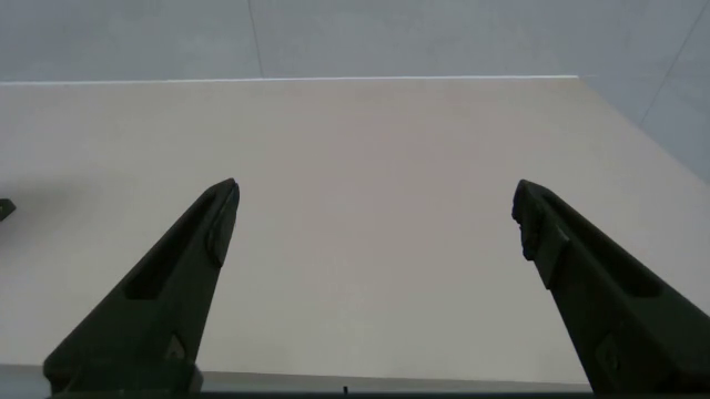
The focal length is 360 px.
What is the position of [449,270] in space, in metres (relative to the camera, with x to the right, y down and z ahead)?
(0.086, 0.064, 0.320)

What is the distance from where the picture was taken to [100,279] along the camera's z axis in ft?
1.040

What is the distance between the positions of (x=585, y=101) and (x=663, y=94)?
37.5 centimetres

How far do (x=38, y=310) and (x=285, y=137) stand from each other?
0.294 meters

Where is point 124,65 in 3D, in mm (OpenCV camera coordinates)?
(-402, -235, 638)

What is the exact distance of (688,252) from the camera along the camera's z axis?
33.6 cm

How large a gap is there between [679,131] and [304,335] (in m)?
0.961

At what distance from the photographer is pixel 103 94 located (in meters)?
0.557

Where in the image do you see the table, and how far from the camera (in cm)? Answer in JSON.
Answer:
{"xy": [377, 122], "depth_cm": 48.7}

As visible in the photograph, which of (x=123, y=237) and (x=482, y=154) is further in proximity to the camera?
(x=482, y=154)

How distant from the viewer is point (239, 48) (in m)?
0.697

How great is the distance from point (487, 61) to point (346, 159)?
16.72 inches

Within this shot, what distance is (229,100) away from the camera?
0.536 meters

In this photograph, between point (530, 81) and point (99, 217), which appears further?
point (530, 81)

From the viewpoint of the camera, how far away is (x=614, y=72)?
71.3cm

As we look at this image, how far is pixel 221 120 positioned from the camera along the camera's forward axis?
1.627 ft

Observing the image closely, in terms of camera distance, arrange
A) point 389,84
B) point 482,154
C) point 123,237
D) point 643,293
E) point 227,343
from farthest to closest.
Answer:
point 389,84
point 482,154
point 123,237
point 227,343
point 643,293

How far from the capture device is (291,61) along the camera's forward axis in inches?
27.27
